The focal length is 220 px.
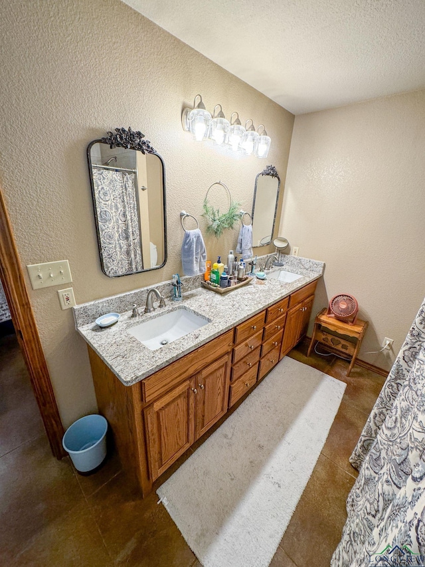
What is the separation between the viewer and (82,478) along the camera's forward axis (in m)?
1.32

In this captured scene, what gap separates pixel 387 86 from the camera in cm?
163

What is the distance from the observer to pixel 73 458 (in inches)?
49.0

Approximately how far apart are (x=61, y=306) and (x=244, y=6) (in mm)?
1721

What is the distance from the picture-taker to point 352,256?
218 centimetres

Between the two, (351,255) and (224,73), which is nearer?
(224,73)

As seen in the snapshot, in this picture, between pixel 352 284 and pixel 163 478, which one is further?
pixel 352 284

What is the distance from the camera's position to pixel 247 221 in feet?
7.17

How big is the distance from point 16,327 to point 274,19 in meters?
2.04

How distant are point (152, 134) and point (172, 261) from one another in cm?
80

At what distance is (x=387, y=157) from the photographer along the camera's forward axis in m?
1.86

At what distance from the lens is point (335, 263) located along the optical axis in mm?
2293

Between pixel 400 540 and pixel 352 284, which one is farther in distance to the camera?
pixel 352 284

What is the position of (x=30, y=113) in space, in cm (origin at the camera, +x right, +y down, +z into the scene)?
(-77, -72, 95)

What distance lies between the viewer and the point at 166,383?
109 centimetres

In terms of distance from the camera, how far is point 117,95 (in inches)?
45.8

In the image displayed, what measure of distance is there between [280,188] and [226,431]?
2343 millimetres

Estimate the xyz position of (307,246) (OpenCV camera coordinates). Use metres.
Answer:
(1.03, -0.41, 2.45)

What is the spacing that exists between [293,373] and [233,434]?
0.90m

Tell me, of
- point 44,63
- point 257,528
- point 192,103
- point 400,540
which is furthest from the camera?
point 192,103

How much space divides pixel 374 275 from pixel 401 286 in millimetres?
217

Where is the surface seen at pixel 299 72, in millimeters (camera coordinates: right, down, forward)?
(595, -1445, 1538)

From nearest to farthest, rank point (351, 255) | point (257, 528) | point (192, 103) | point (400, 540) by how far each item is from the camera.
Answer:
point (400, 540) → point (257, 528) → point (192, 103) → point (351, 255)
